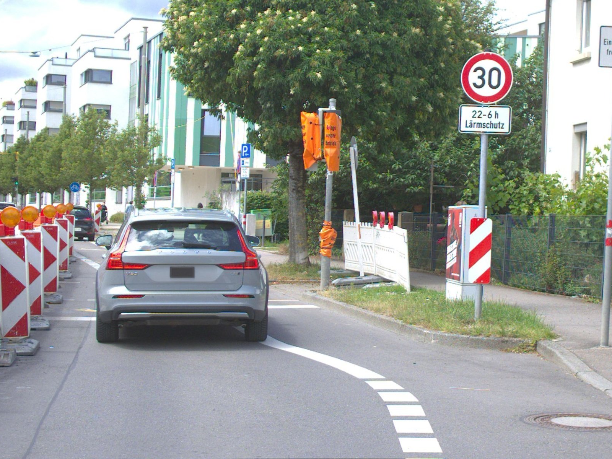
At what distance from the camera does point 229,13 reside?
80.8ft

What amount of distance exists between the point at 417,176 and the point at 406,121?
8876mm

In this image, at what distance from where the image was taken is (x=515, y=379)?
11.6m

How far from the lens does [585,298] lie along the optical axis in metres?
20.3

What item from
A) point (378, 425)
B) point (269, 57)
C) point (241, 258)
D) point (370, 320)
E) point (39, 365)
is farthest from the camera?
point (269, 57)

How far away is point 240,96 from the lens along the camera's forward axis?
27902 mm

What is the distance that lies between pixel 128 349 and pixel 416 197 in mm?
22801

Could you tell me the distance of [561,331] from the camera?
14039 mm

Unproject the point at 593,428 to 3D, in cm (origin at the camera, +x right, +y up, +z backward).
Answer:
(200, -138, -912)

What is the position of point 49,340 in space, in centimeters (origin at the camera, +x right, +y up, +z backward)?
(-285, -123, -1467)

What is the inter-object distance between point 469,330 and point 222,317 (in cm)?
295

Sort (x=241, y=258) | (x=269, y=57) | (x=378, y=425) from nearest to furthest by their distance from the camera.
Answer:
(x=378, y=425), (x=241, y=258), (x=269, y=57)

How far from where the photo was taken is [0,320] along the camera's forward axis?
1236cm

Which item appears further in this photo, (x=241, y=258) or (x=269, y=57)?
(x=269, y=57)

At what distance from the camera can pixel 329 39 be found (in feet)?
77.7

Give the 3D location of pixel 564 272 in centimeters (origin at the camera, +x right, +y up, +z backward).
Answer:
(416, -68, -2107)

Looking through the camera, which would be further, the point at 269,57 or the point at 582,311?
the point at 269,57

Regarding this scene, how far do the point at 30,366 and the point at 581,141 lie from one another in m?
20.3

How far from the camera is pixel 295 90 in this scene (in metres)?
24.3

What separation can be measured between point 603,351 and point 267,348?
3.53 m

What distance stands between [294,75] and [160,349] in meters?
11.2

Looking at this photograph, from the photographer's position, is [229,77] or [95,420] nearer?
[95,420]

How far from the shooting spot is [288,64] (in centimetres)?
2435
